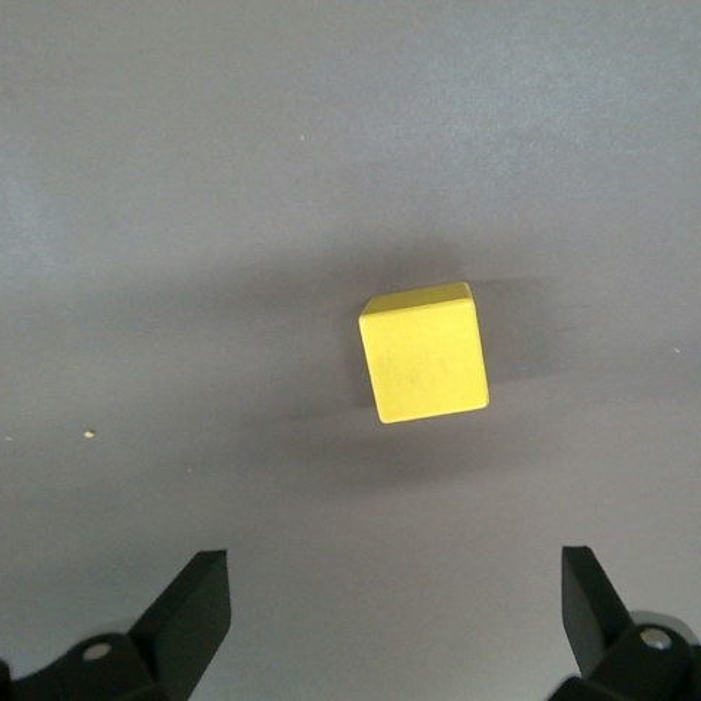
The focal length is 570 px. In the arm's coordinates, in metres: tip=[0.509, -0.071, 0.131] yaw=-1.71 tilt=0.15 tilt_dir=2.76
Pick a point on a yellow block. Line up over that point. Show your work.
Yellow block: pixel (421, 336)
Where the gripper would land: (418, 399)
Gap right in the picture ≈ 0.004 m
Gap up in the picture ≈ 0.044 m
Picture right, in the arm's axes = (cos(yaw), sin(yaw)) = (cos(-1.71), sin(-1.71)) = (-0.139, -0.990)
Picture up, in the arm's axes = (-sin(yaw), cos(yaw)) = (0.990, -0.139)
Move = gap right × picture right + gap up × picture up = 0.004 × (-0.139, -0.990) + 0.044 × (0.990, -0.139) = (0.043, -0.010) m
New position = tip + move = (0.509, -0.071) + (0.043, -0.010) = (0.552, -0.081) m
Distance to move = √(0.043² + (-0.010)²) = 0.044 m
Lined up before moving (within 0.02 m)? 0.044 ≥ 0.02, so no
